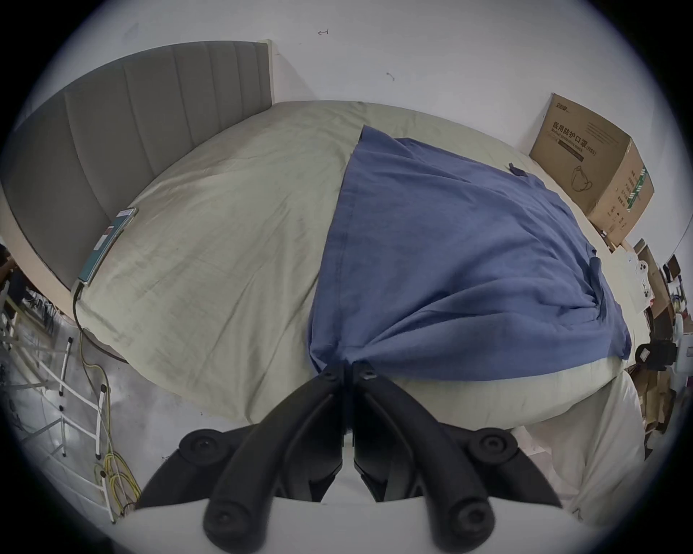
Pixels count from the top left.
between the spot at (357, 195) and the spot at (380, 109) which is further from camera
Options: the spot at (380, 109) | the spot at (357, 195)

the spot at (380, 109)

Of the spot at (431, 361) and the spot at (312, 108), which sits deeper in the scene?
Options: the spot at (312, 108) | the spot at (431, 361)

the spot at (312, 108)

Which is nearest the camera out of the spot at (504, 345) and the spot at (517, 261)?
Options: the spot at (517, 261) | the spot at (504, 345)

the spot at (504, 345)

